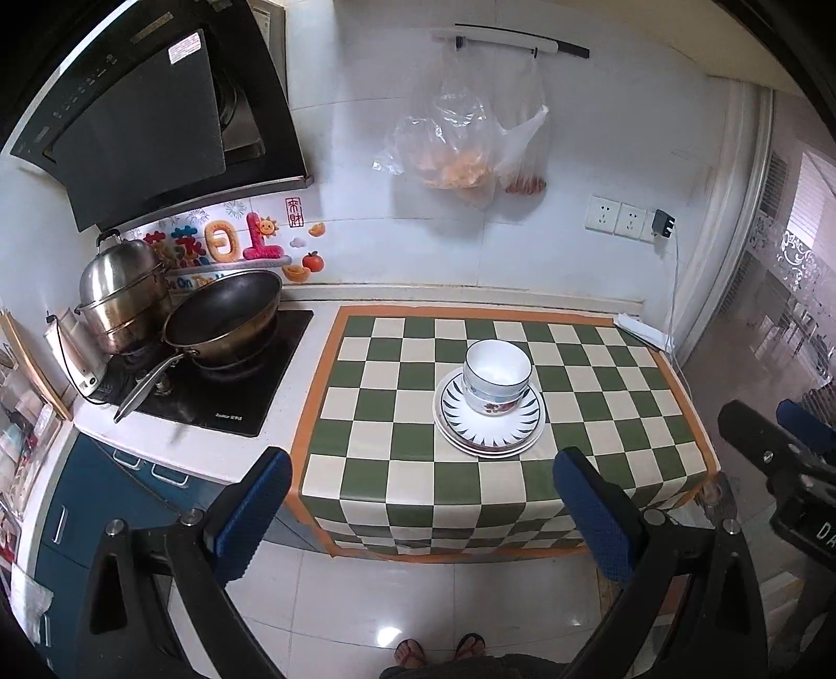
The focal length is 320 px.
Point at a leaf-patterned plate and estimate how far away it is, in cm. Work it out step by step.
Position in the image: (506, 434)
Opposite edges: (433, 402), (542, 431)
Size in the image = sqrt((542 - 433)**2 + (431 - 402)**2) = 113 px
Actual size ~ 19.5 cm
Depth = focal length * actual size / size in the image = 320 * 19.5 / 113 = 55.2 cm
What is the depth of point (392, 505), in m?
0.450
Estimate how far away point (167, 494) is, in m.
0.613
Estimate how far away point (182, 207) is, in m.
0.554
